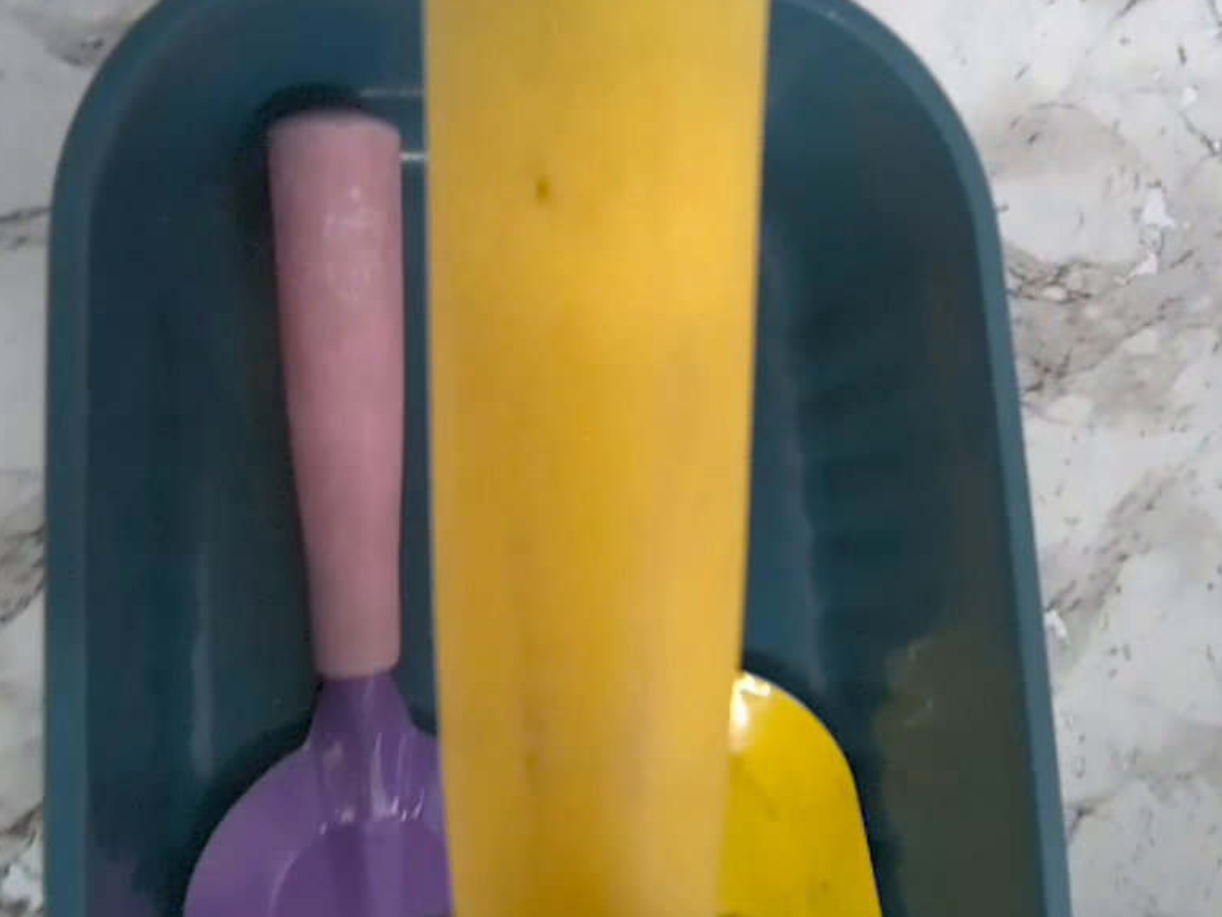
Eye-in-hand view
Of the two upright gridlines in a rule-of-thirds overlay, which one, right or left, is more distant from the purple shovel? right
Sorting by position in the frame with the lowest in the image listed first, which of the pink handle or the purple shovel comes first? the purple shovel
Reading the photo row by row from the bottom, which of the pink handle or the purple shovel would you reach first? the purple shovel
